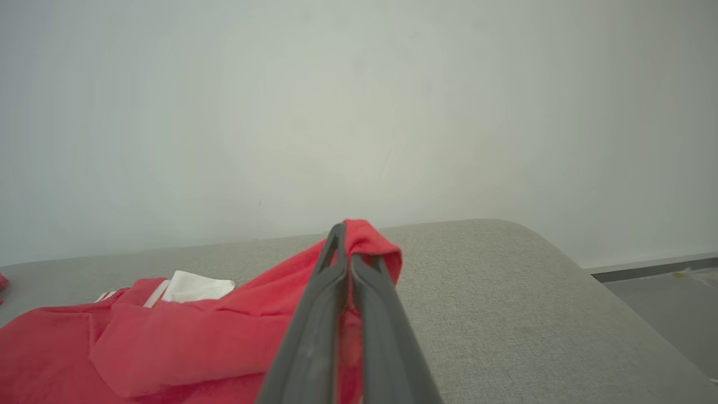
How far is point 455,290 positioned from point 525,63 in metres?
0.482

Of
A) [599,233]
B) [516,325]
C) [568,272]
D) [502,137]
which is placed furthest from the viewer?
[599,233]

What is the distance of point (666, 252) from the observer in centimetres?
70.3

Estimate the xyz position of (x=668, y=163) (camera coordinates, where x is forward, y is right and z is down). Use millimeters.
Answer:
(612, 720, -91)

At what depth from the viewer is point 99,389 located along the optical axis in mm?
211

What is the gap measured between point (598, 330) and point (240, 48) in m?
0.673

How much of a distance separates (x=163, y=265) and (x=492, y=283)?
18.52 inches

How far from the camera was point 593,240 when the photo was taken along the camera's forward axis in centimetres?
68.2

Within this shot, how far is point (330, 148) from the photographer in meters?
0.593

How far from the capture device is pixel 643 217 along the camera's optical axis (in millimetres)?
662

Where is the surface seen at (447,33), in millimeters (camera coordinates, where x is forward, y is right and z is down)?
(526, 163, -310)

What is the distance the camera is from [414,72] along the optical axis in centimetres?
54.7

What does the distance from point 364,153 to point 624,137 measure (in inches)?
22.40

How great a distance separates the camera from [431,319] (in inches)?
10.88

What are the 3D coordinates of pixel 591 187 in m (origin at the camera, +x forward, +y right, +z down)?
(0.631, 0.543, -0.033)

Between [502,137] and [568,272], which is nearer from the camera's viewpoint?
[568,272]

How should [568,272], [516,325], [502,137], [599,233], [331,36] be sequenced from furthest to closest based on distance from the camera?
[599,233] > [502,137] > [331,36] > [568,272] > [516,325]

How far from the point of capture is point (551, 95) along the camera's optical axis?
1.847 ft

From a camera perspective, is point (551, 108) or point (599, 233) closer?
point (551, 108)

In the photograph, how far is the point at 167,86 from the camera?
54.5 centimetres

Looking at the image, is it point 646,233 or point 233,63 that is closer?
point 233,63

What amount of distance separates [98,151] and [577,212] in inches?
43.20

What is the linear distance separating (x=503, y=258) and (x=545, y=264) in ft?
0.176
